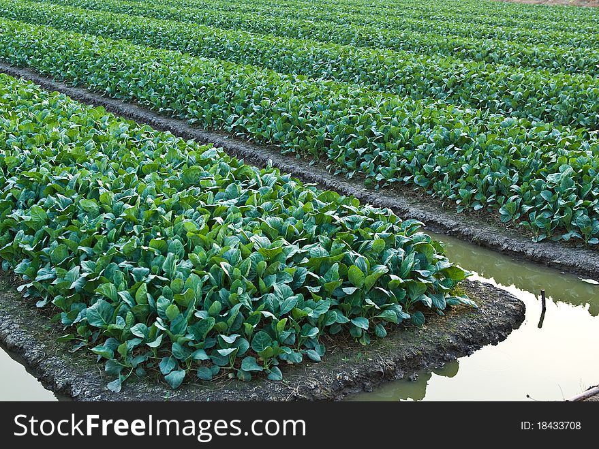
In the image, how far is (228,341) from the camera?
166 inches

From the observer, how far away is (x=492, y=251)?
675 cm

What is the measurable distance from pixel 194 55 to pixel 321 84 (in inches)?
281

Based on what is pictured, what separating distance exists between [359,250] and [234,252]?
98 centimetres

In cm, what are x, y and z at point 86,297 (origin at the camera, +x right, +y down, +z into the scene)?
(-155, 53, 490)

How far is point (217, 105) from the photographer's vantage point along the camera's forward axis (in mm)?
10781

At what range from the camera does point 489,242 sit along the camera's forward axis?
678 cm

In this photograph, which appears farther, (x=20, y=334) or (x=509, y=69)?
(x=509, y=69)

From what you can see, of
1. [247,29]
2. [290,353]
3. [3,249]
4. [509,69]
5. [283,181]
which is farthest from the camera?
[247,29]

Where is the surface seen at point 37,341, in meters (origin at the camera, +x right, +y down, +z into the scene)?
(-1.83, 0.82, 4.72)

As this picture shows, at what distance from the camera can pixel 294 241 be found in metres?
5.26

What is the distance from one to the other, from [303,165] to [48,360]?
522cm

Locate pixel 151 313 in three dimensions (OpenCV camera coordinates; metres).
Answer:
(-0.98, 0.59, 4.49)

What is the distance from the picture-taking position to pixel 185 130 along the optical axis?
10921mm

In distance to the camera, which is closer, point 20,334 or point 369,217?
point 20,334

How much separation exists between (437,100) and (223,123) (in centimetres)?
392

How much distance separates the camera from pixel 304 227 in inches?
212

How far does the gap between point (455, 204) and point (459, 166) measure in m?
0.45

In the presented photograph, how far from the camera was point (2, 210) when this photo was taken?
5889 millimetres

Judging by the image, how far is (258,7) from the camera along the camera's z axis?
2559 centimetres

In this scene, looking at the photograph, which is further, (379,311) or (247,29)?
(247,29)

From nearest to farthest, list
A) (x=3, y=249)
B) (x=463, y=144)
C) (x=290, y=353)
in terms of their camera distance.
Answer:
(x=290, y=353) → (x=3, y=249) → (x=463, y=144)

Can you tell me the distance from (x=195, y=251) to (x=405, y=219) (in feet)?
10.6
